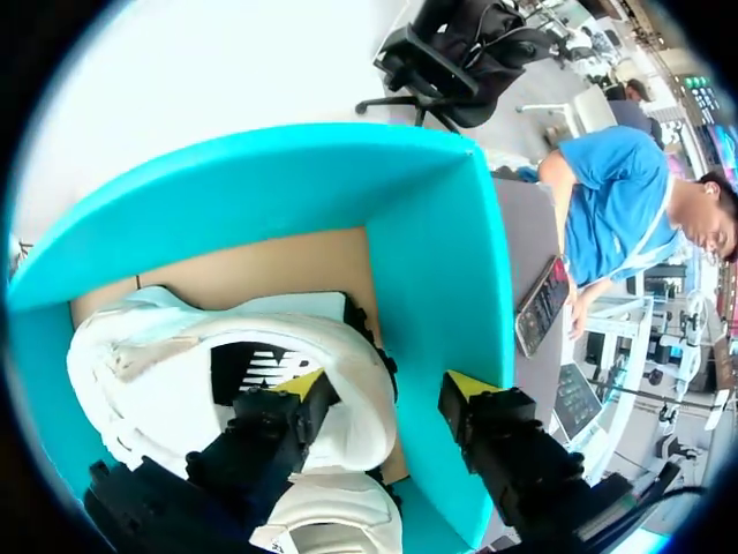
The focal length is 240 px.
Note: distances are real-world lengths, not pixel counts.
est. distance point (203,256) to point (412,316) ... 16.3 cm
point (461,477) distance from viewpoint ... 11.5 cm
point (454,264) compared to point (503,159), nearer ... point (454,264)
point (283,95) distance from lens ... 69.0 cm
